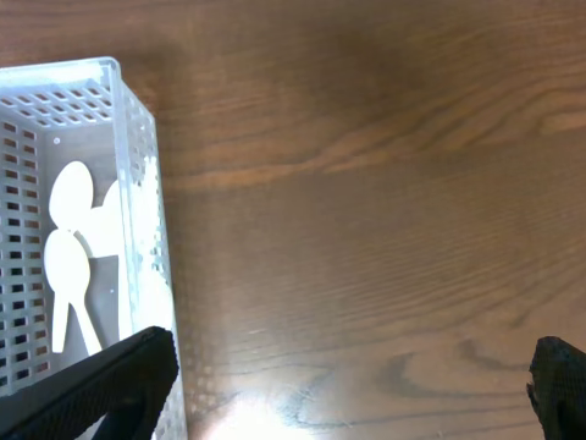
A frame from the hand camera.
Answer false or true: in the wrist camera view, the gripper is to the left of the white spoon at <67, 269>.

False.

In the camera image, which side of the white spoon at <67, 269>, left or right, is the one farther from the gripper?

Left.

